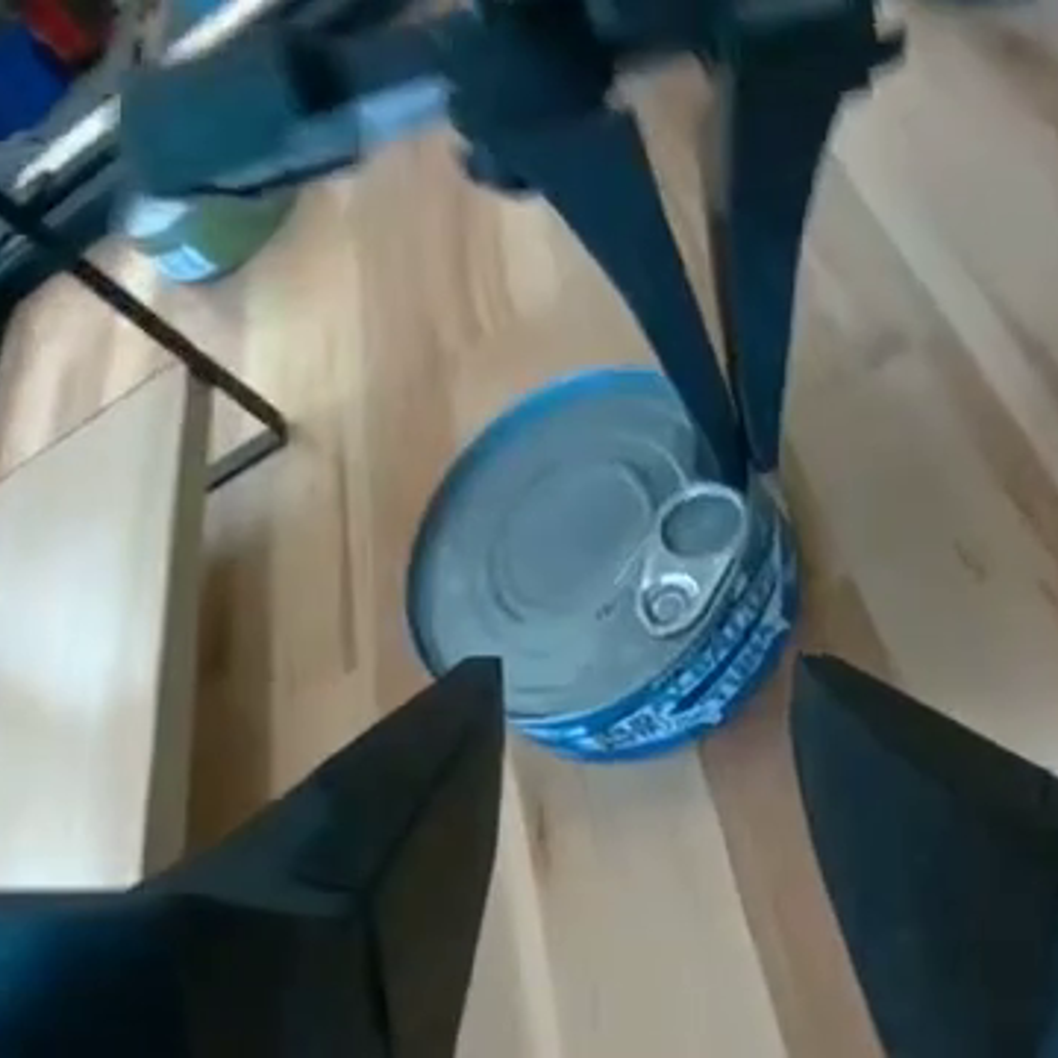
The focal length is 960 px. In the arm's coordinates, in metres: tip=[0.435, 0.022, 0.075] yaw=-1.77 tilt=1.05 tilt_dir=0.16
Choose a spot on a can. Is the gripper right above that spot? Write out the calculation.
Can: at (603, 568)
Where the gripper would land: (889, 878)
Error right in the image ≈ -0.039 m
Error up in the image ≈ 0.061 m
Image right, in the arm's axes = (cos(yaw), sin(yaw)) = (cos(-1.77), sin(-1.77)) = (-0.198, -0.980)
Image up, in the arm's axes = (-sin(yaw), cos(yaw)) = (0.980, -0.198)
Move = error right * image right + error up * image up = -0.039 * (-0.198, -0.980) + 0.061 * (0.980, -0.198) = (0.068, 0.026) m
New position = tip + move = (0.435, 0.022) + (0.068, 0.026) = (0.503, 0.048) m
Length of the move = sqrt(0.068^2 + 0.026^2) = 0.073 m
Lined up (within 0.02 m)? 0.073 >= 0.02, so no
